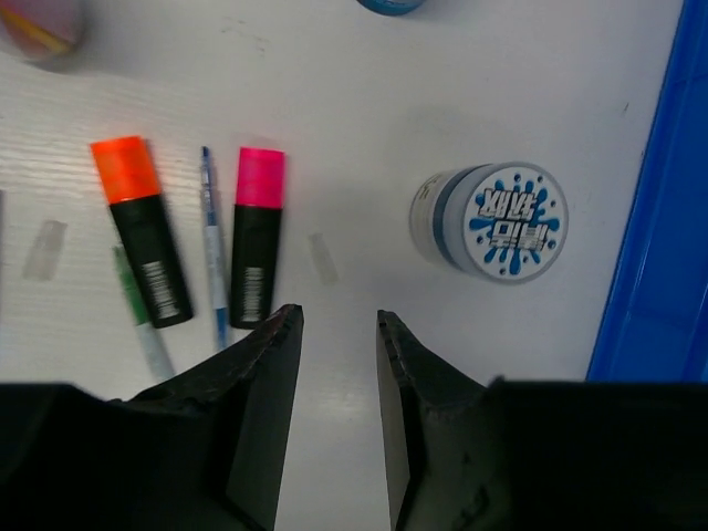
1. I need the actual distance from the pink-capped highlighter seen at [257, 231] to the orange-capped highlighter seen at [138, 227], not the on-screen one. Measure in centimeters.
6.2 cm
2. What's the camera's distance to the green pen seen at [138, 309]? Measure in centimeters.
24.6 cm
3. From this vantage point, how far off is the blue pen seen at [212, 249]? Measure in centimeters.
24.7 cm
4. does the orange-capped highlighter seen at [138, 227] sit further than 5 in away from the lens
Yes
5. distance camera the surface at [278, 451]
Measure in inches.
4.6 in
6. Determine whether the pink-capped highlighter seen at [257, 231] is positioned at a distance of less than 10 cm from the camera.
No
